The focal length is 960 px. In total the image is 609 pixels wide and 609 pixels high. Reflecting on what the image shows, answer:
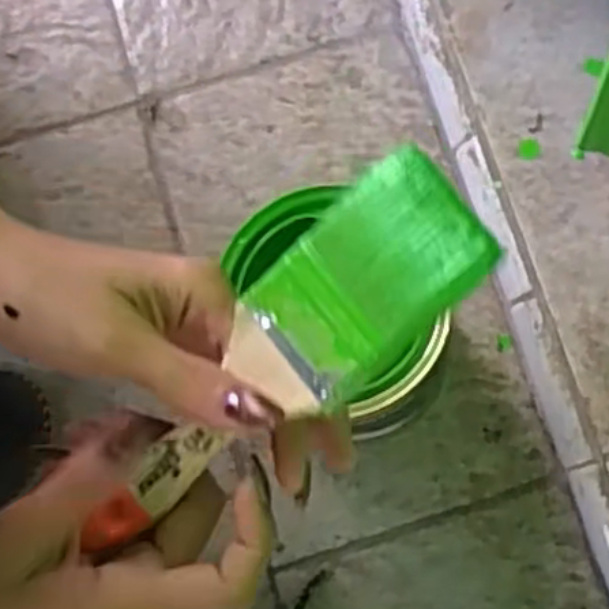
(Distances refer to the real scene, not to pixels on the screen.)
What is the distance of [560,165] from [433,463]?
0.186 metres

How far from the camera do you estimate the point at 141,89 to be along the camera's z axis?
61.2 cm

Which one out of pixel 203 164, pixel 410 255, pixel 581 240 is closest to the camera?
pixel 410 255

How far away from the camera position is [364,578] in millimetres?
534

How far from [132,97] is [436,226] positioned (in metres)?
0.365

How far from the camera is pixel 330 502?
53.8 centimetres

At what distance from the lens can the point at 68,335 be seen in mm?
319

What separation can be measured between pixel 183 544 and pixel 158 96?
13.64 inches

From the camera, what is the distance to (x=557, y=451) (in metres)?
0.519

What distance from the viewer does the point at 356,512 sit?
537 mm

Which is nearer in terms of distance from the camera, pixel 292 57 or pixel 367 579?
pixel 367 579

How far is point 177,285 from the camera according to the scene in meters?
0.332

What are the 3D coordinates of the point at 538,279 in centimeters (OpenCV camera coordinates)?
(13.2, -1.4, 52.7)

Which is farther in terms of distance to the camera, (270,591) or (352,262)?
(270,591)

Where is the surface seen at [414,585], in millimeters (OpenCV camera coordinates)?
(62, 157, 524)

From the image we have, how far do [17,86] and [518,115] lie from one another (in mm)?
309

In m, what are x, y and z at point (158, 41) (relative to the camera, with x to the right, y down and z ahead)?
(-0.089, -0.163, 0.618)

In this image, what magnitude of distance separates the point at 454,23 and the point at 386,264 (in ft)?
1.025

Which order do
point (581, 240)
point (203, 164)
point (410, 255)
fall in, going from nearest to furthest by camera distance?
point (410, 255) < point (581, 240) < point (203, 164)

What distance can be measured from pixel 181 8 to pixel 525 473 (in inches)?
14.00

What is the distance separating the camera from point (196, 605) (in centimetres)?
31.6

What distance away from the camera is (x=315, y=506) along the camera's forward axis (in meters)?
0.541
